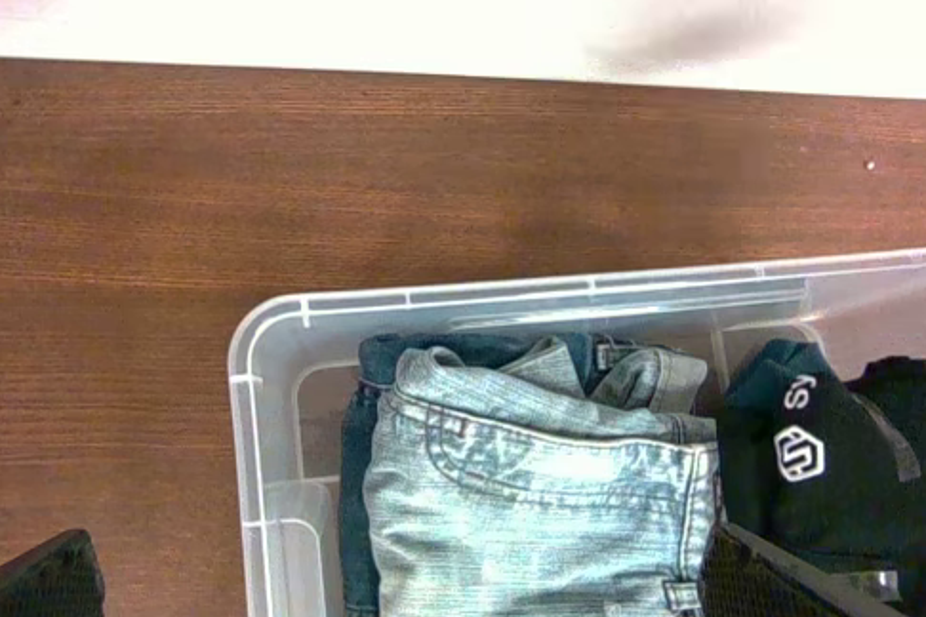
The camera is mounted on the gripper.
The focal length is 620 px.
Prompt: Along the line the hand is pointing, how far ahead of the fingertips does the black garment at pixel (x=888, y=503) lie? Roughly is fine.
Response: 141 mm

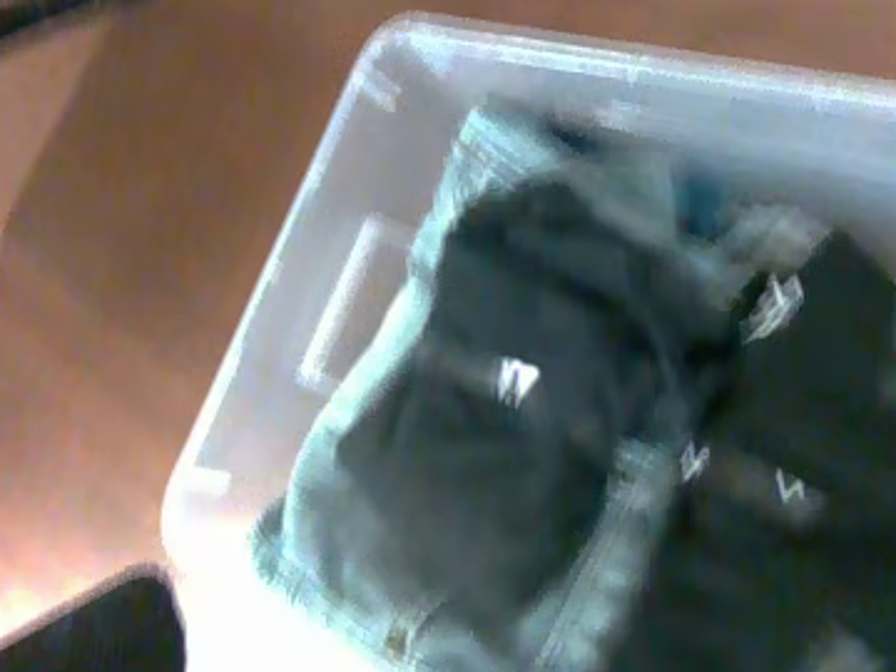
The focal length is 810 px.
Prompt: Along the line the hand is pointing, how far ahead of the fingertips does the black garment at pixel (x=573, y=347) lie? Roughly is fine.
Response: 203 mm

